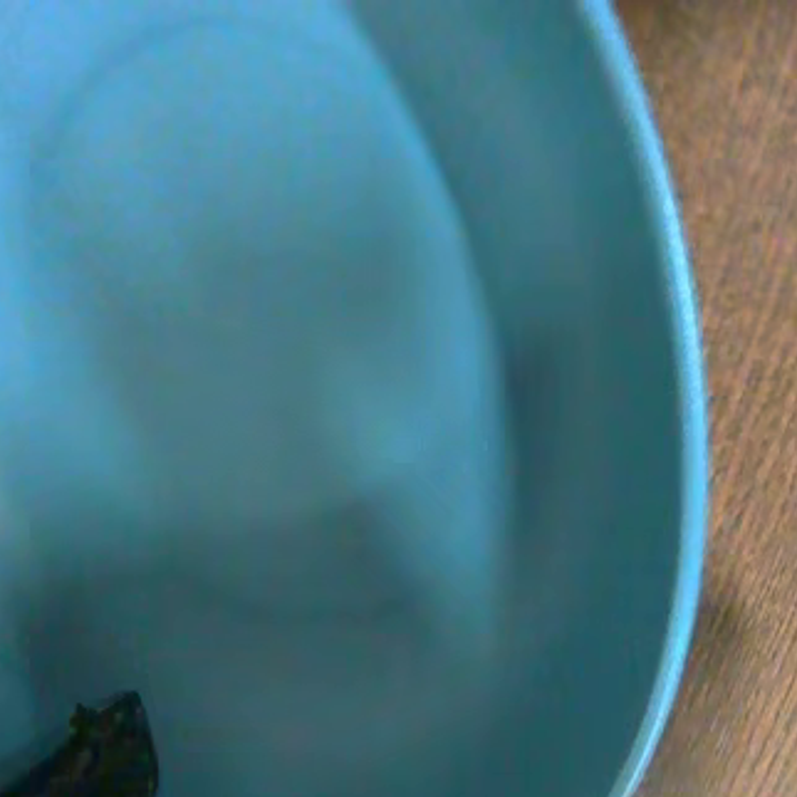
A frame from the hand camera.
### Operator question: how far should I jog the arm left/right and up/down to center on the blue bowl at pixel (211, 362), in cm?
Slide 5.8 centimeters left and 1.9 centimeters up.

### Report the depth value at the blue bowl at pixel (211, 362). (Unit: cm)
Approximately 16.1 centimeters.

